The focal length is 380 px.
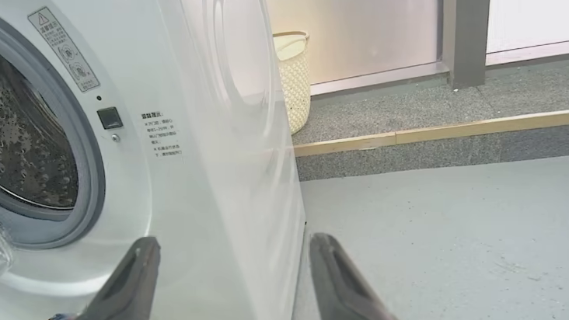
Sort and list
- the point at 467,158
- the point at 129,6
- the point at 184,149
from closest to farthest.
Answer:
the point at 129,6 < the point at 184,149 < the point at 467,158

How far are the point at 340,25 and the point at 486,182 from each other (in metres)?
0.648

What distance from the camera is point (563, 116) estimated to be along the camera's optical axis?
1016 millimetres

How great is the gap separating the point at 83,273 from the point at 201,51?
14.92 inches

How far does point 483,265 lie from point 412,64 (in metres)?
0.766

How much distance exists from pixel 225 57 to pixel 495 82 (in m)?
1.038

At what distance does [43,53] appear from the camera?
1.231 feet

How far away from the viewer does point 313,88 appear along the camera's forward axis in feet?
4.585

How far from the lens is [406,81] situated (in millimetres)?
1326

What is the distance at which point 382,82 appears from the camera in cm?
132.4

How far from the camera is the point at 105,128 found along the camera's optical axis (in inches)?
16.09

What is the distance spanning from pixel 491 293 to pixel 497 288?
17 mm

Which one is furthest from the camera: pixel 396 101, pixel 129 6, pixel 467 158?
pixel 396 101

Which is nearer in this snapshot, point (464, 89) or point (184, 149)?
point (184, 149)

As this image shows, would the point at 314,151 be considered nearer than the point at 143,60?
No

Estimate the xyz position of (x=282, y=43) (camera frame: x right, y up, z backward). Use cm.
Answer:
(-1.0, 31.7, -108.2)

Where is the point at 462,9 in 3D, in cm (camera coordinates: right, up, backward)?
(48.3, 41.0, -114.8)

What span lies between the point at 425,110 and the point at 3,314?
3.769ft

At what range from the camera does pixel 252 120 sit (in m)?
0.574

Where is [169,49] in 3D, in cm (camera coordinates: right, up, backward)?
(-10.5, 10.1, -34.7)

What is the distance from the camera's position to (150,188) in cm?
41.9

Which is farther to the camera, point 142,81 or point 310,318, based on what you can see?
point 310,318

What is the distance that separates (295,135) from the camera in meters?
1.187
